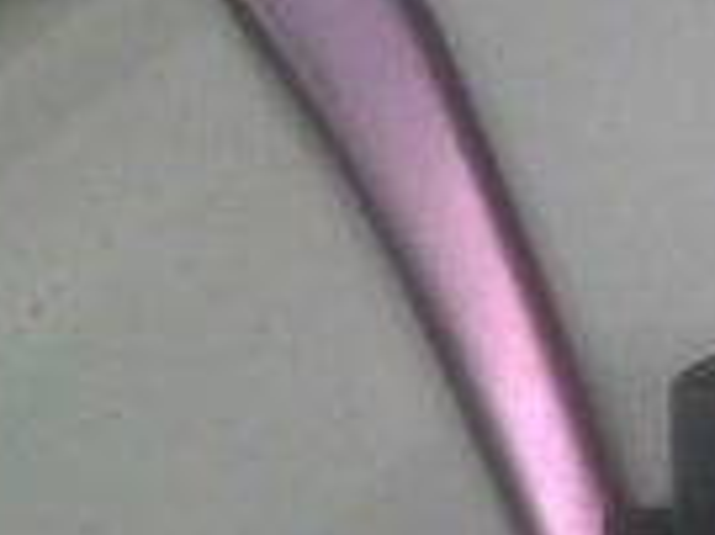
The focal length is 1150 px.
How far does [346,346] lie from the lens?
0.120 meters

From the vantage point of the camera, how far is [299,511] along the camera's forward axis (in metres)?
0.115

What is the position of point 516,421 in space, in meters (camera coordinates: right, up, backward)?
(0.016, -0.015, -0.112)

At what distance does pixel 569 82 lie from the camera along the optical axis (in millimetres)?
126

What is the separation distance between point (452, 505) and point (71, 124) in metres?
0.058

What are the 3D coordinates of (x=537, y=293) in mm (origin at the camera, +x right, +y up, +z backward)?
(18, -3, -117)

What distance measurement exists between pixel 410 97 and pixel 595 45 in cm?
2.1

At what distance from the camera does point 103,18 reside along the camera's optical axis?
13.7 cm

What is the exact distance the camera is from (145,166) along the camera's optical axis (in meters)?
0.131

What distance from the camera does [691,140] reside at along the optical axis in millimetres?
121

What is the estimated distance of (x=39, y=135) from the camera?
0.134 metres

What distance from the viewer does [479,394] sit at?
0.114m

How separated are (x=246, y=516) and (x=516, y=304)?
0.033m

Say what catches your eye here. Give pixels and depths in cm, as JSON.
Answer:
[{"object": "metal utensil handle", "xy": [405, 140], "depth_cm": 12.5}]
